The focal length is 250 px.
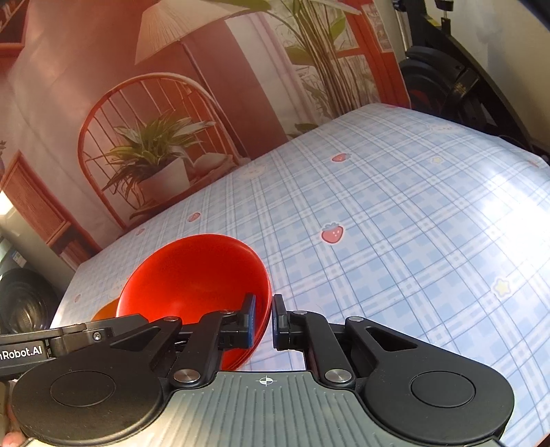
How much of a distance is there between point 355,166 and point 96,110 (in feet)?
1.953

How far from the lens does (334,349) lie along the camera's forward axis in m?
0.069

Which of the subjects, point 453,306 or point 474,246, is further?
point 474,246

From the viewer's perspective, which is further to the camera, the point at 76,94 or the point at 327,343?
the point at 76,94

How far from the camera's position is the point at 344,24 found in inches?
17.45

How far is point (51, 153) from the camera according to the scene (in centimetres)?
50.3

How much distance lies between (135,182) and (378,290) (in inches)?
24.99

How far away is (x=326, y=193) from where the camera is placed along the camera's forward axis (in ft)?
1.055

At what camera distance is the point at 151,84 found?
47.7 cm

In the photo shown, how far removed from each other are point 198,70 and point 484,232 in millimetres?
602

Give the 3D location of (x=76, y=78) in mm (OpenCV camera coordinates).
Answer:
(-455, -396, 411)

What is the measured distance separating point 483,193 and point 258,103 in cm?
52.0

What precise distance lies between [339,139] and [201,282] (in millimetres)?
351

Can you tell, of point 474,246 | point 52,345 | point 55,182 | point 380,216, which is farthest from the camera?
point 55,182

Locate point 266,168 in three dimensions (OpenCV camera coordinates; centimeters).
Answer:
(0.5, -13.2, 46.1)

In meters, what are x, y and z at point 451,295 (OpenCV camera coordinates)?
(0.146, 0.042, 0.159)

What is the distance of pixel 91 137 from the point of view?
1.689 ft

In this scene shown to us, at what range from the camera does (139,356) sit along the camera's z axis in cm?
6.2

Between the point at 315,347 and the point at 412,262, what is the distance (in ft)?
0.558

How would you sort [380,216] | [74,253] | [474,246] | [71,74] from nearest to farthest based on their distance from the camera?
[474,246] < [380,216] < [71,74] < [74,253]

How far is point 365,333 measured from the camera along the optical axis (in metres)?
0.077

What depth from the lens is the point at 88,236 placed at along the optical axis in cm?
67.7
